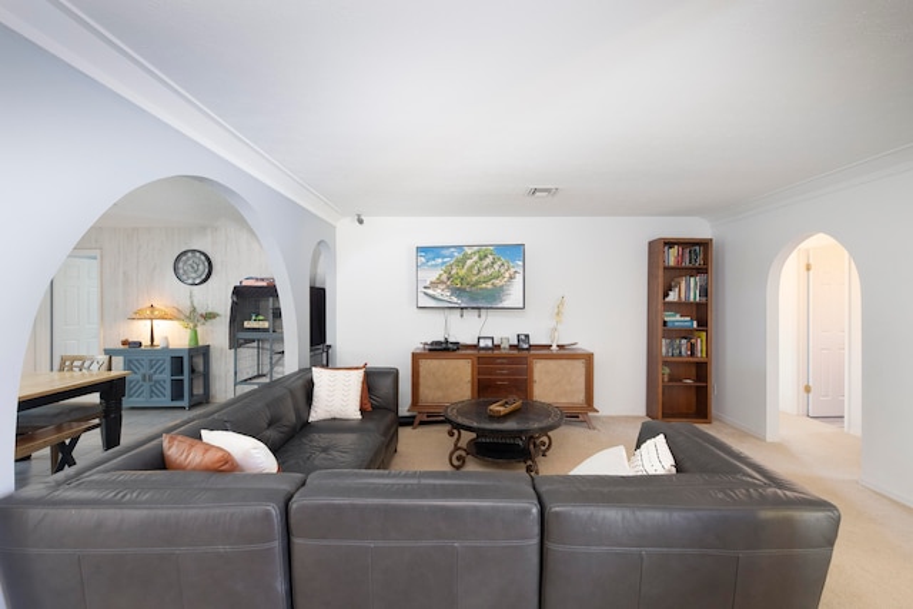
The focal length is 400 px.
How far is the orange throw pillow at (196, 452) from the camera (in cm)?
160.4
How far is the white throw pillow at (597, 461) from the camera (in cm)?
167.8
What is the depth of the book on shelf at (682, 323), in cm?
447.3
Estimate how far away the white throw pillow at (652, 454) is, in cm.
170.7
